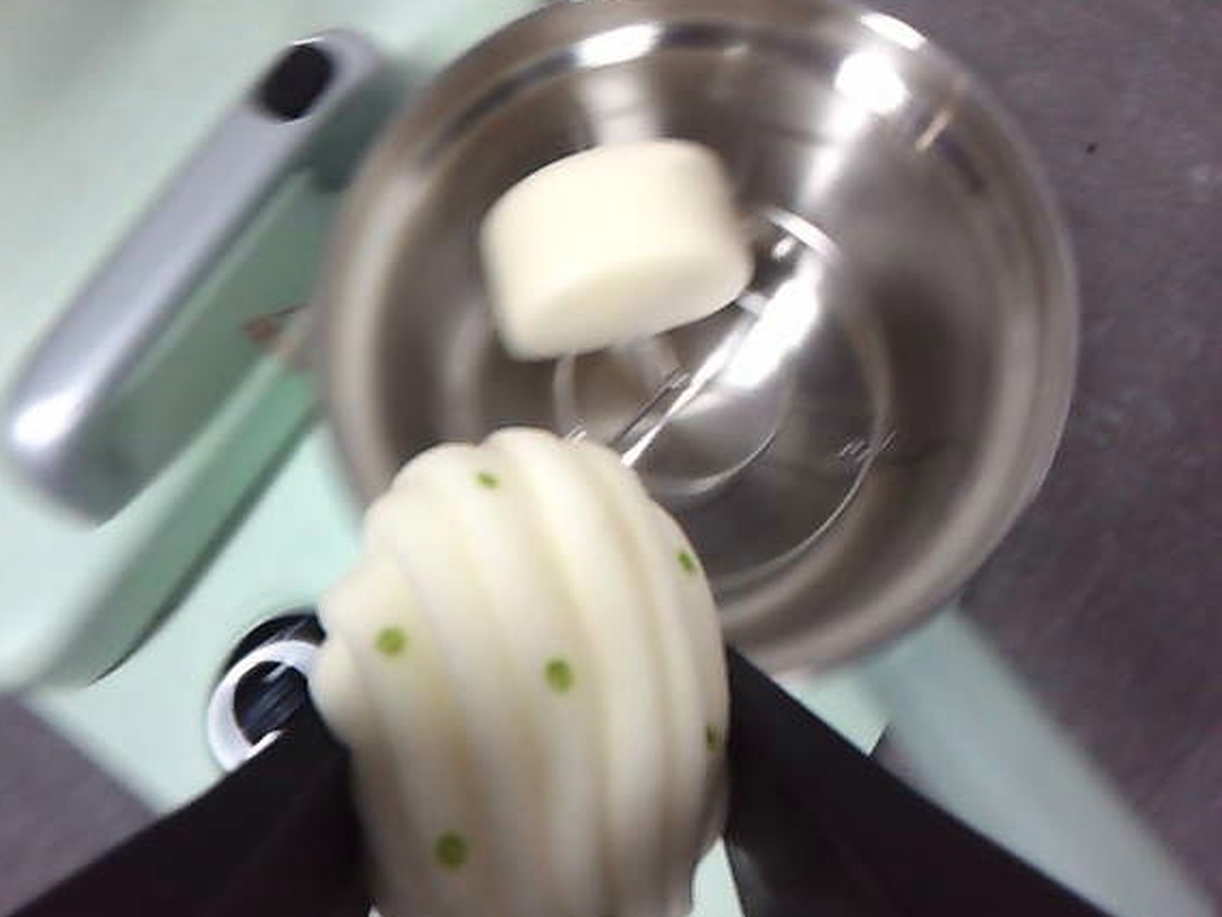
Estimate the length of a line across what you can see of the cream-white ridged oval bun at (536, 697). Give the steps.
True span ≈ 4.2 cm
Endpoints: (314, 697), (726, 697)
Apparent span = 726 − 314 = 412 px
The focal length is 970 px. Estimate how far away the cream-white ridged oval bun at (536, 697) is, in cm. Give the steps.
Distance from the camera = focal length × true span ÷ apparent span = 970 × 4.2 ÷ 412 = 9.9 cm
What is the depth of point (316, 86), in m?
0.236
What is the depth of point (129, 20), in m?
0.294
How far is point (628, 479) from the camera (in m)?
0.108
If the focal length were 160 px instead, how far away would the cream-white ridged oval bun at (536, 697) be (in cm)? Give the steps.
Distance from the camera = focal length × true span ÷ apparent span = 160 × 4.2 ÷ 412 = 1.6 cm
